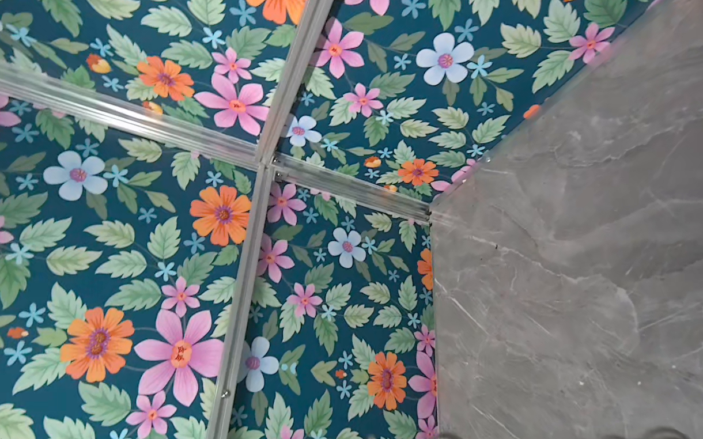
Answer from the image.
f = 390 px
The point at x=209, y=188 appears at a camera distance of 0.782 metres.
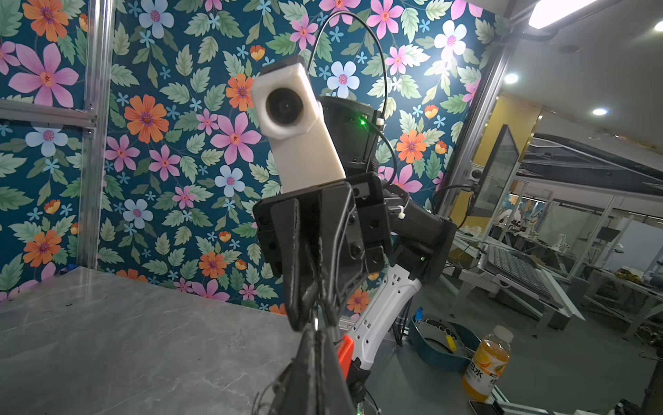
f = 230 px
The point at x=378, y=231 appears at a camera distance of 0.173 metres.
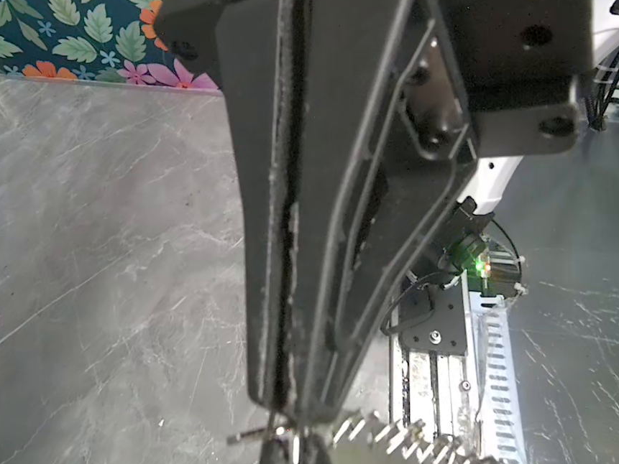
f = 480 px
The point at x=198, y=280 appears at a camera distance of 0.583 metres.
